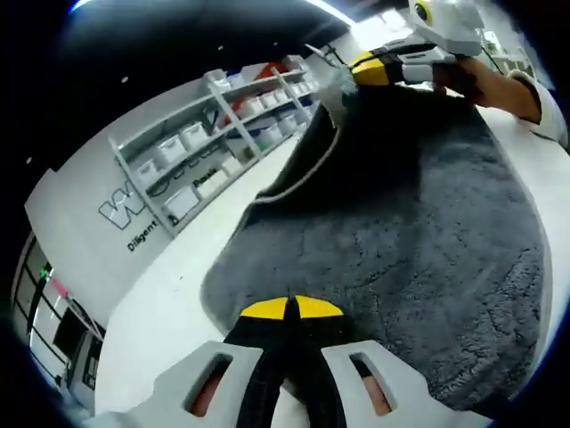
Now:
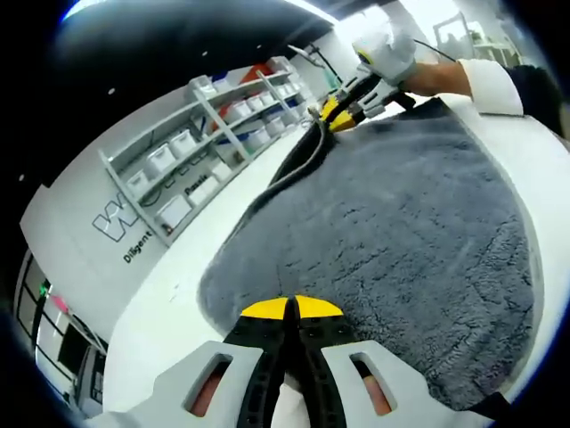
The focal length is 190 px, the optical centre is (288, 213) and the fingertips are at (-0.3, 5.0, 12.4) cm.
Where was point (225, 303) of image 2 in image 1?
[228, 300]
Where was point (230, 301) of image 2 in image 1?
[232, 299]
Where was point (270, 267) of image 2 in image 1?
[277, 266]
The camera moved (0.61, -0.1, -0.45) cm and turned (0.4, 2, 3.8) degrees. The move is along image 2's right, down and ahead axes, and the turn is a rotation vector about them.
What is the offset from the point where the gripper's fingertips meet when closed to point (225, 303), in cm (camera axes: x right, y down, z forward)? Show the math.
Same point in image 1: (228, 300)
Lens distortion: too large to triangulate
Estimated depth ≈ 15.4 cm
Right of the camera ≈ -5.8 cm
Down from the camera ≈ 8.3 cm
From the fingertips = (right, down, depth) - fingertips = (-5.8, 8.3, 15.4) - (-0.3, 5.0, 12.4) = (-5.5, 3.3, 3.0) cm
Would the fingertips close on that exact spot? no
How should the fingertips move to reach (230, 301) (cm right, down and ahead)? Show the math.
Same point in image 1: (232, 299)
Lens distortion: too large to triangulate
Estimated depth ≈ 15.2 cm
Right of the camera ≈ -5.2 cm
Down from the camera ≈ 7.9 cm
From the fingertips = (right, down, depth) - fingertips = (-5.2, 7.9, 15.2) - (-0.3, 5.0, 12.4) = (-4.9, 2.9, 2.8) cm
Would the fingertips close on that exact spot? no
